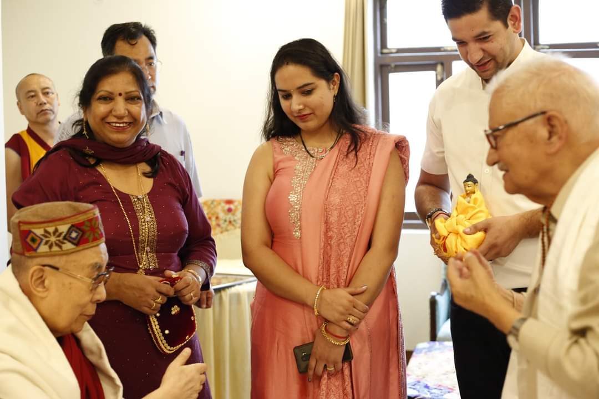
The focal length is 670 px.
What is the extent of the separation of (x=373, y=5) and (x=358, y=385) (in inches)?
178

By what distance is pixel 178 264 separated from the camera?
8.00ft

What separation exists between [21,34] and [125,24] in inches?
166

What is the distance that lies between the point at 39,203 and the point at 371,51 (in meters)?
4.34

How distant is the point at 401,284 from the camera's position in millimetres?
5996

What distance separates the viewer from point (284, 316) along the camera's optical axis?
2.43m

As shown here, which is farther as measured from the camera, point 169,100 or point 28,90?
point 169,100

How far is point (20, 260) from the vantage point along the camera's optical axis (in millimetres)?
1594

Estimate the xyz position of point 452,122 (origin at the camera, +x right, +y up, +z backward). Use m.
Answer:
(0.54, 0.27, -2.39)

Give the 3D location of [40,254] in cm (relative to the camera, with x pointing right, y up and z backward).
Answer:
(-61, -13, -158)

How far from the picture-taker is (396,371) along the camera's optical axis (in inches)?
98.1

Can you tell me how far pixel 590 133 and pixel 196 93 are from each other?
18.1 ft

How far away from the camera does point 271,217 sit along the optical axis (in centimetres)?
246

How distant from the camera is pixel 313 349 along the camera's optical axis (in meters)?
2.35

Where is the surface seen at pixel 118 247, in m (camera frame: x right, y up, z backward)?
(-0.60, -0.16, -2.26)

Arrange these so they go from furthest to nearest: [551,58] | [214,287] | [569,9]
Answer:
[569,9] → [214,287] → [551,58]

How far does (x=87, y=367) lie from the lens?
176cm

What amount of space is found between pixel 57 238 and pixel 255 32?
507 centimetres

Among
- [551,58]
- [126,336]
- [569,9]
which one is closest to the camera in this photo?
[551,58]

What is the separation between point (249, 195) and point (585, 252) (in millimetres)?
1413

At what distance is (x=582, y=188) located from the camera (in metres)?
1.34

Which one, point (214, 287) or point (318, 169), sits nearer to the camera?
point (318, 169)

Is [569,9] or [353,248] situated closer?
[353,248]
